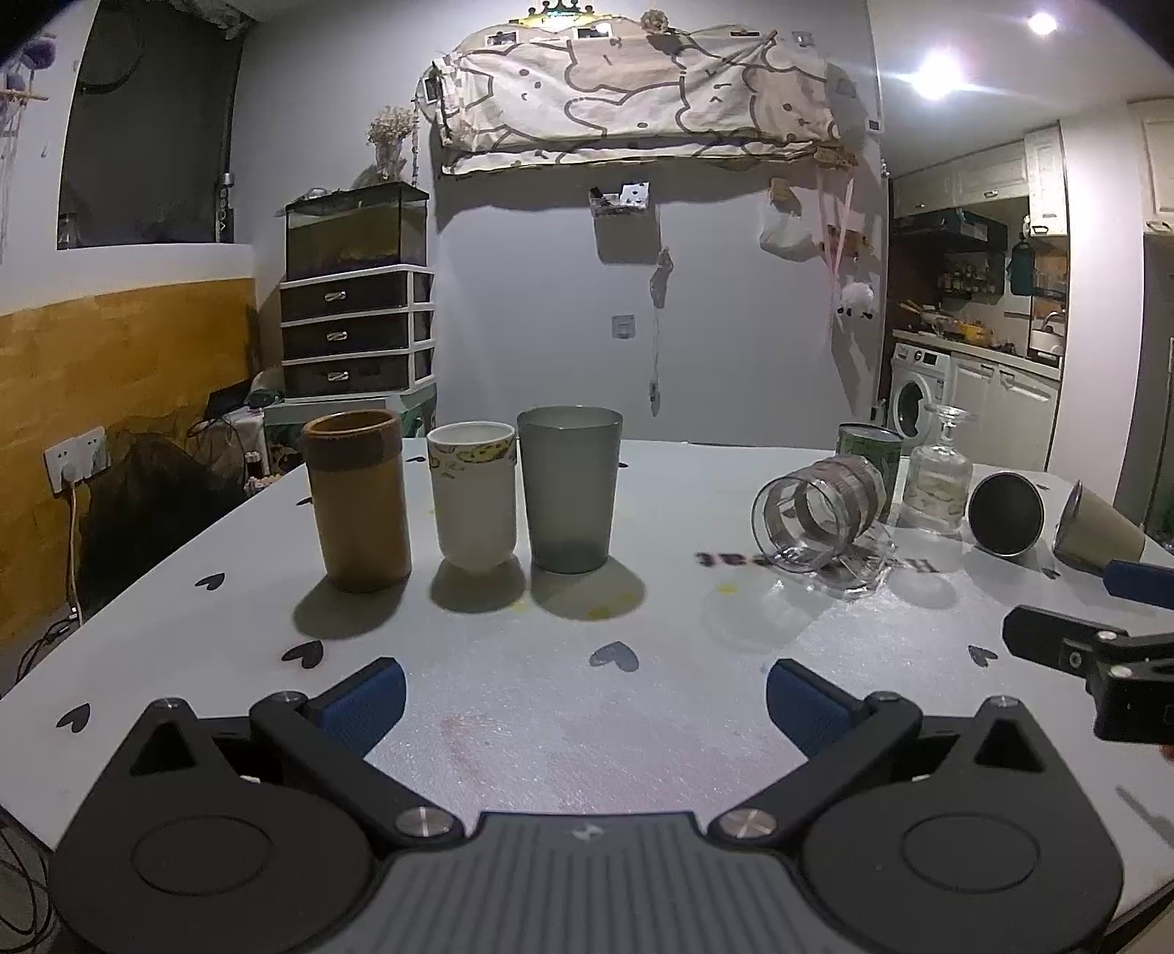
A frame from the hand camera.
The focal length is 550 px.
(1) If you measured the grey metal cup at pixel (569, 445) with a tape, what would you get along its longest side?
Solution: 12.3 cm
(2) I need the width of the white cup at pixel (470, 455).
Solution: 5.8 cm
(3) what length is the white cup at pixel (470, 455)
Solution: 11.1 cm
(4) How wide do my fingers need to spread to hold the grey metal cup at pixel (569, 445)?
Solution: 6.3 cm
(5) How distant is the green can at pixel (870, 442) from the white cup at pixel (470, 455)?
Solution: 37.6 cm
(6) Using depth, how far is the brown cup at pixel (352, 452) from the grey metal cup at pixel (569, 445)?
Solution: 14.0 cm
